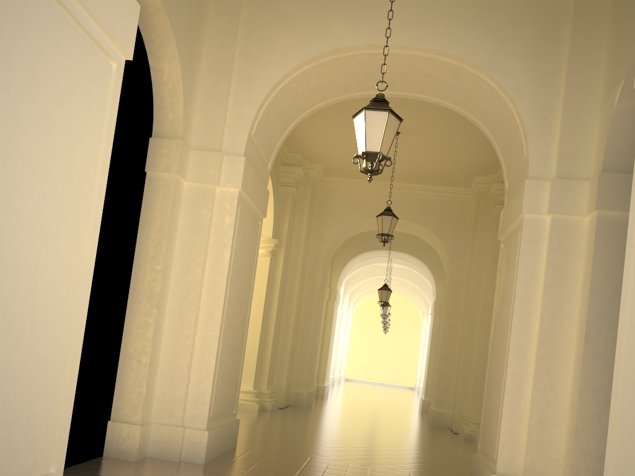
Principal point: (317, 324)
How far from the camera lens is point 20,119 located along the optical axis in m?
3.04

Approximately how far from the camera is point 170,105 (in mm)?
6789

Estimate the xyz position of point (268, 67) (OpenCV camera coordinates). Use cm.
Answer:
(-65, -339, 717)

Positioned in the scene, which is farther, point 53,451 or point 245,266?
point 245,266

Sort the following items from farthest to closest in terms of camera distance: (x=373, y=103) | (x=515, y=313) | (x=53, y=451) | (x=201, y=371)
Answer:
1. (x=201, y=371)
2. (x=515, y=313)
3. (x=373, y=103)
4. (x=53, y=451)

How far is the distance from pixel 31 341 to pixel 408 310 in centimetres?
3921

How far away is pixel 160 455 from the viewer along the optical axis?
685 centimetres

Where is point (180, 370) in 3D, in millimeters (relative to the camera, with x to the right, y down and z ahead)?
(-1753, 584, 6930)

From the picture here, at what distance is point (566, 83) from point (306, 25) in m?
3.37

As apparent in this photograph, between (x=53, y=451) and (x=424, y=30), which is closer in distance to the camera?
(x=53, y=451)

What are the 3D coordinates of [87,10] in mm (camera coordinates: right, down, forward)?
(-1481, -2022, 3491)

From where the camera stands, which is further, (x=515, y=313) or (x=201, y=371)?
(x=201, y=371)

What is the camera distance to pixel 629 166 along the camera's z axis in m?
6.10

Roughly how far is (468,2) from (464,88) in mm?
1023

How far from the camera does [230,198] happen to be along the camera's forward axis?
711 cm

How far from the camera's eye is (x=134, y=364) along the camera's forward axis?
6698 millimetres

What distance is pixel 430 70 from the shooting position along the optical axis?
7397mm

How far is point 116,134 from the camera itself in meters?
6.05

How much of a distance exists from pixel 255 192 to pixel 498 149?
11.9ft

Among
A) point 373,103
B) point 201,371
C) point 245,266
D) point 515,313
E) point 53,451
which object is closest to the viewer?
point 53,451

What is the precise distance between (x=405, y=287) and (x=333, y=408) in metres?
17.5

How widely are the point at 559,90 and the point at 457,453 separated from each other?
660 centimetres

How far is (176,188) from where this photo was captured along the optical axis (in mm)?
6853
